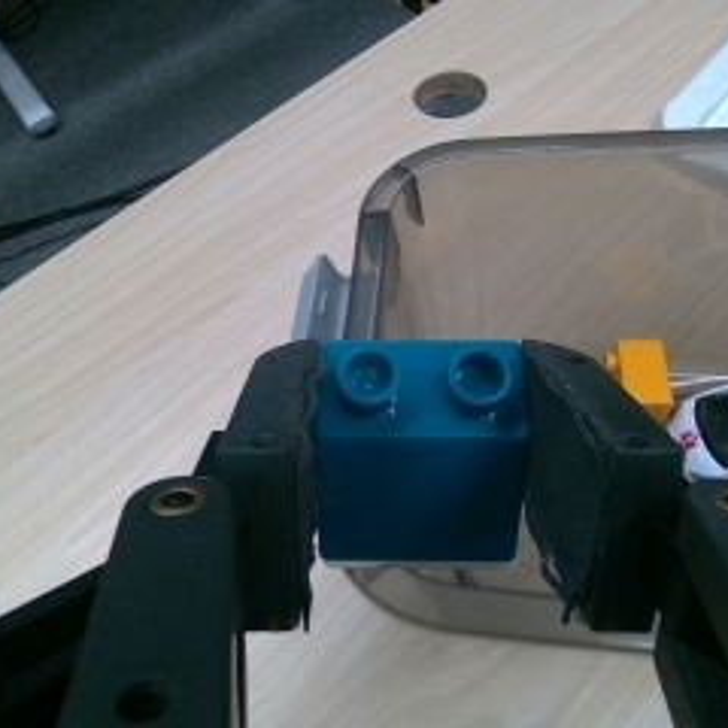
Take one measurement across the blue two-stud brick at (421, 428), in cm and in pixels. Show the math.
Physical span ≈ 3.8 cm
Opposite edges: (421, 341), (421, 562)
Span in the image = 562 − 341 = 221 px
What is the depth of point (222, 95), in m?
1.528
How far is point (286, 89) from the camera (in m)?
1.505
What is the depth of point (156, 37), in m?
1.694
